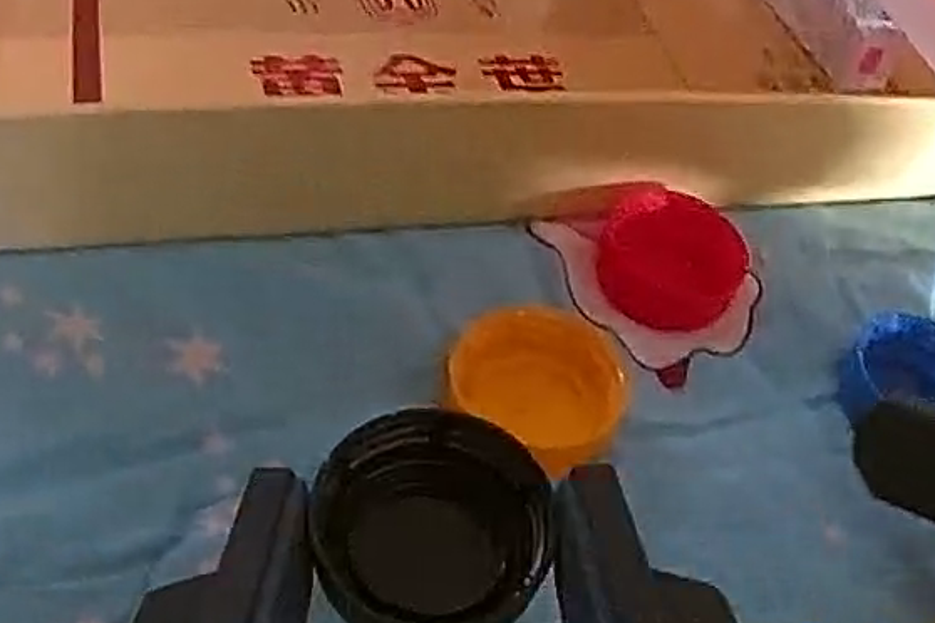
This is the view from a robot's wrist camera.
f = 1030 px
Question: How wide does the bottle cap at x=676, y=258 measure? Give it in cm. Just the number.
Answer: 3.1

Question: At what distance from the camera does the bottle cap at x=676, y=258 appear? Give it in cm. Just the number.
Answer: 20.5

